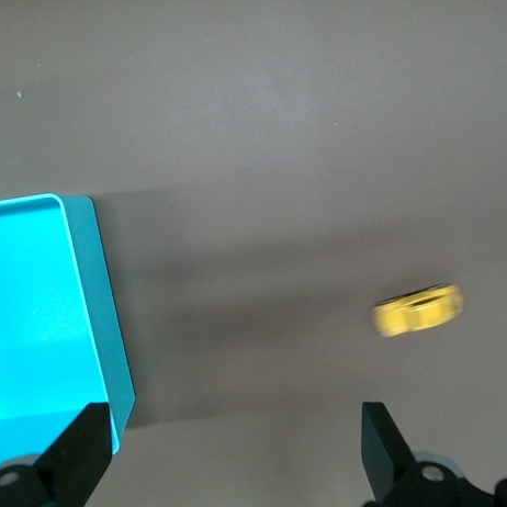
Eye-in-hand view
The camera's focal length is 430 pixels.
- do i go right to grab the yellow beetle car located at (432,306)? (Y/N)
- Y
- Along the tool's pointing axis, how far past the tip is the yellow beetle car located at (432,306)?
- Roughly 0.379 metres
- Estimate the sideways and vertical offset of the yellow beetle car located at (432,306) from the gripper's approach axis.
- Right: 0.226 metres / down: 0.046 metres
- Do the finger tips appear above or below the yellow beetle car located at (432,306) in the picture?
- Below
